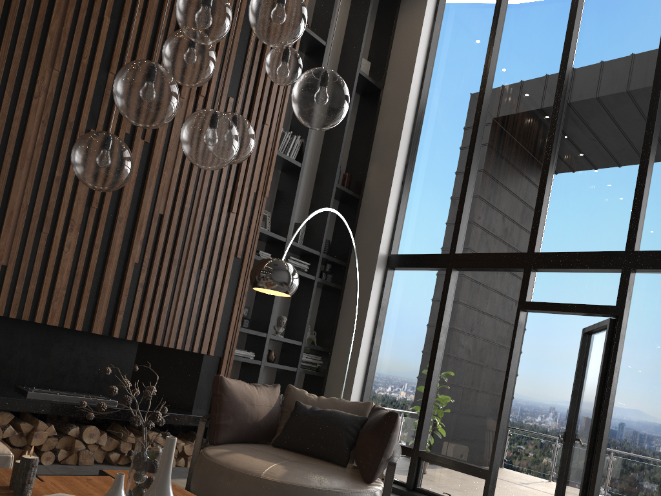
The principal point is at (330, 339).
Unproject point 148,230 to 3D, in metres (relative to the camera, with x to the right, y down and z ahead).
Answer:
(-1.52, -0.91, 4.70)

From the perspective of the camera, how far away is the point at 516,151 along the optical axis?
5678 millimetres

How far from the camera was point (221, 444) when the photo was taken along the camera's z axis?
13.4ft

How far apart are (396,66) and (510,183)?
221cm

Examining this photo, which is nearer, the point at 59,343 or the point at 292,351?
the point at 59,343

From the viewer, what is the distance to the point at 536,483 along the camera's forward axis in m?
8.79

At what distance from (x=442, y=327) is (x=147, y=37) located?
3712mm

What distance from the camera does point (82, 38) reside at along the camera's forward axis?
4.20 meters

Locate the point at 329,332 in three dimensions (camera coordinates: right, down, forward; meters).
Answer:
(-0.01, -0.08, 6.61)

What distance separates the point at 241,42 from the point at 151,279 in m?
2.35

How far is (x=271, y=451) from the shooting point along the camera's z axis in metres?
4.16

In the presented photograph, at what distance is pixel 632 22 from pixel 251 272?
14.1ft

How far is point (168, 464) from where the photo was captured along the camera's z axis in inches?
71.6

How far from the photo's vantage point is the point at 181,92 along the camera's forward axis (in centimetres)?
477

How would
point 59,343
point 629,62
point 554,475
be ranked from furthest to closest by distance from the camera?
1. point 554,475
2. point 629,62
3. point 59,343

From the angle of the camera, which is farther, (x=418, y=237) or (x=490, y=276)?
(x=418, y=237)

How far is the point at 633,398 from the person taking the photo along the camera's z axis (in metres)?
4.54

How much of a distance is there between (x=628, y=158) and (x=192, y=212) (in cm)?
382

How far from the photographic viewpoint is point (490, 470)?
5.15 m

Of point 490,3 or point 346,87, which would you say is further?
point 490,3

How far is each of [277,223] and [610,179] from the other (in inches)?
128

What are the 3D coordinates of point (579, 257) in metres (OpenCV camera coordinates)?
(2.18, -0.72, 4.93)

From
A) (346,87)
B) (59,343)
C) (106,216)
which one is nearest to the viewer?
(346,87)
